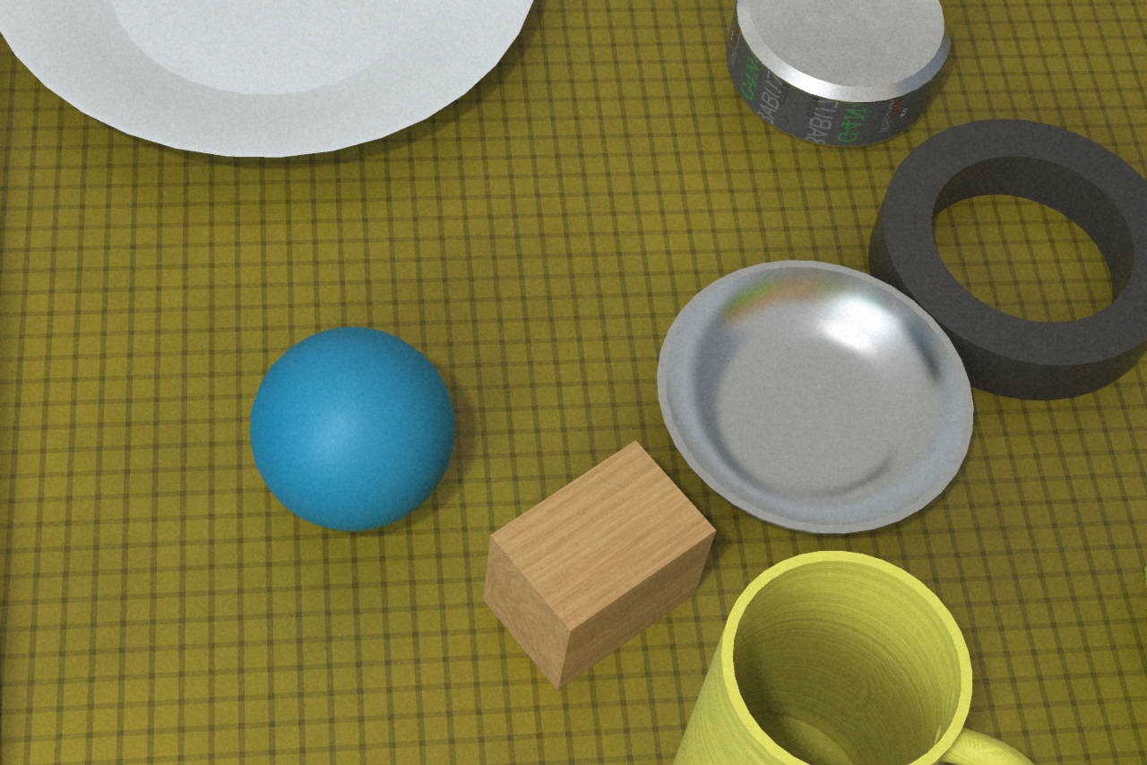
[request] Guess how far the bowl at <814, 397> is from the lens. In centimetres, please. Just the number.
[reply] 67.5
[request] Could you estimate how far the can at <838, 65> is from the camera? In centimetres, please. Just the number.
[reply] 71.8
[request] depth from camera for the block at <596, 563>
In centimetres, please. Just the number.
[reply] 58.5
[request] Report the depth value at the ball at <352, 429>. In centimetres, please. Just the number.
[reply] 58.4
[request] how far is it the spot at pixel <855, 645> to the bowl at <814, 397>
In centimetres, please. Just the number.
[reply] 14.1
